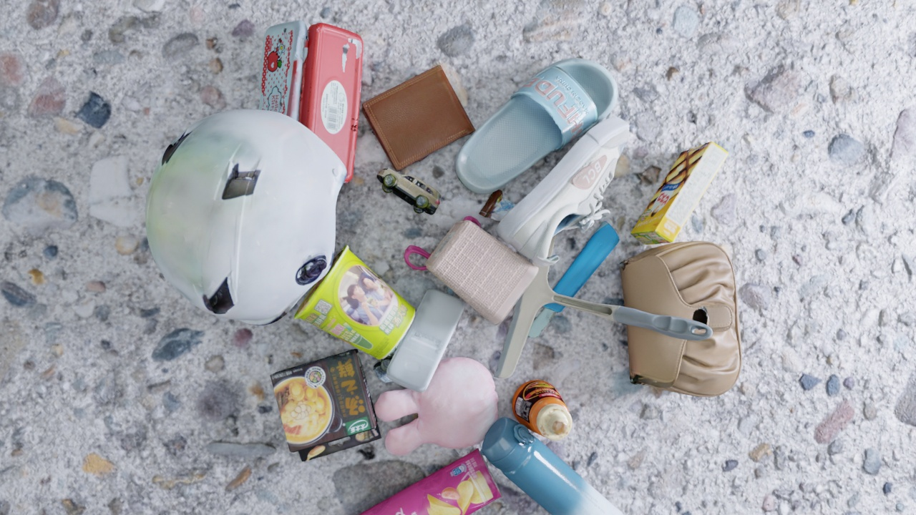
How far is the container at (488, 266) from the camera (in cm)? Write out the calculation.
Edges: (439, 242), (519, 298)
Physical size ≈ 12.5 cm
Size in the image = √((519 − 439)² + (298 − 242)²) = 98 px
Focal length ≈ 660 px
Depth = focal length × physical size ÷ size in the image = 660 × 12.5 ÷ 98 = 84.2 cm
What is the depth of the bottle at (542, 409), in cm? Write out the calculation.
Edges: (516, 390), (571, 429)
Physical size ≈ 8.4 cm
Size in the image = √((571 − 516)² + (429 − 390)²) = 67 px
Depth = focal length × physical size ÷ size in the image = 660 × 8.4 ÷ 67 = 82.7 cm
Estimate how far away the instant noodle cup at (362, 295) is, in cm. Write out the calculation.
Edges: (319, 281), (400, 342)
Physical size ≈ 12.8 cm
Size in the image = √((400 − 319)² + (342 − 281)²) = 101 px
Depth = focal length × physical size ÷ size in the image = 660 × 12.8 ÷ 101 = 83.6 cm
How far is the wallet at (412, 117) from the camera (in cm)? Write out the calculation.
Edges: (377, 138), (458, 95)
Physical size ≈ 12.2 cm
Size in the image = √((458 − 377)² + (138 − 95)²) = 92 px
Depth = focal length × physical size ÷ size in the image = 660 × 12.2 ÷ 92 = 87.5 cm
